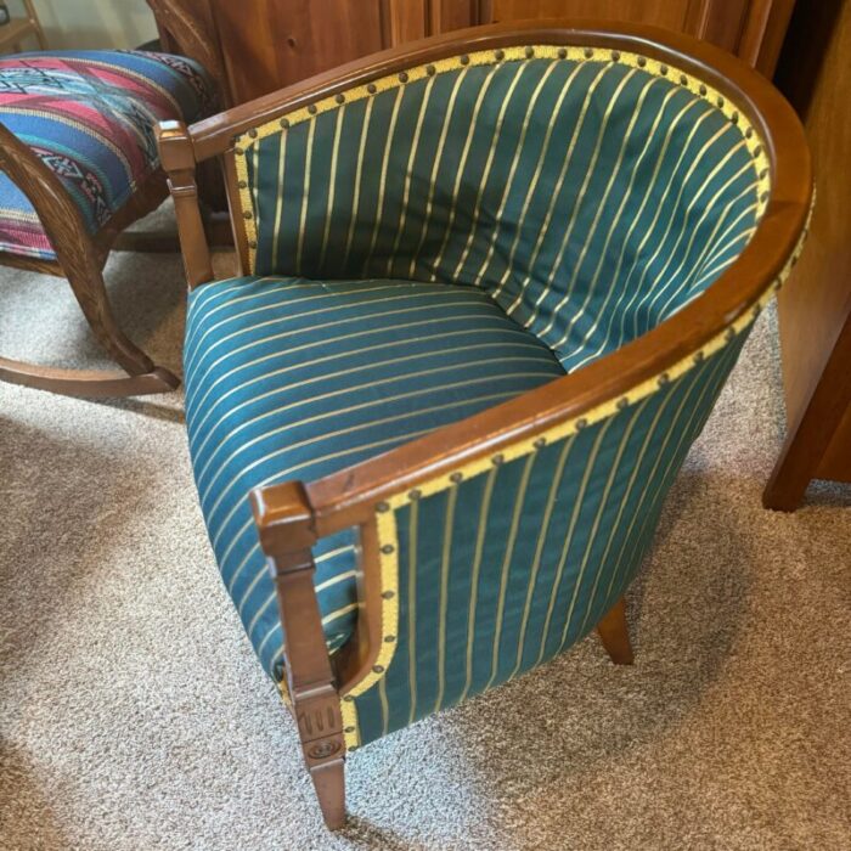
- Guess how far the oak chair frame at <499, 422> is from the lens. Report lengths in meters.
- 1.03 meters
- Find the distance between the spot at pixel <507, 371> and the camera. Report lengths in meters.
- 1.38 meters
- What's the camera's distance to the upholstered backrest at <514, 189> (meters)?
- 1.45 meters
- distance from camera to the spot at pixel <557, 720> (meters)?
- 1.52 meters
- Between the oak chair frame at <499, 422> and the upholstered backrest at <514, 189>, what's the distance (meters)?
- 0.50 meters
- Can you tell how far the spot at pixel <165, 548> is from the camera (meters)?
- 1.72 meters
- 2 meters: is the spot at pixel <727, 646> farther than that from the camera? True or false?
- False
